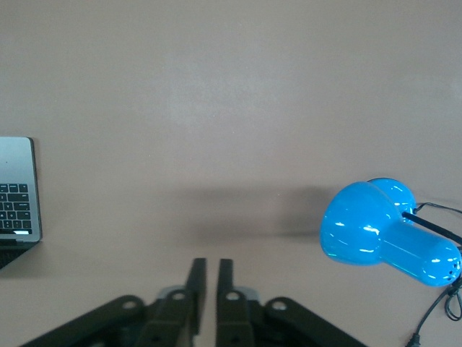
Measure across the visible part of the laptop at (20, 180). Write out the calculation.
True span ≈ 22.4 cm
Opposite edges: (20, 137), (20, 254)
Span in the image = 254 - 137 = 117 px
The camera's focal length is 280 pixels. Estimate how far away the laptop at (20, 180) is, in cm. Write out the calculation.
Depth = focal length × true span / span in the image = 280 × 22.4 / 117 = 53.6 cm
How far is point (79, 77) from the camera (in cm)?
52.8
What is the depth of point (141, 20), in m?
0.516
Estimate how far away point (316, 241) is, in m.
0.584
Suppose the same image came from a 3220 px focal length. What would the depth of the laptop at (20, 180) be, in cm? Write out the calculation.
Depth = focal length × true span / span in the image = 3220 × 22.4 / 117 = 616.5 cm
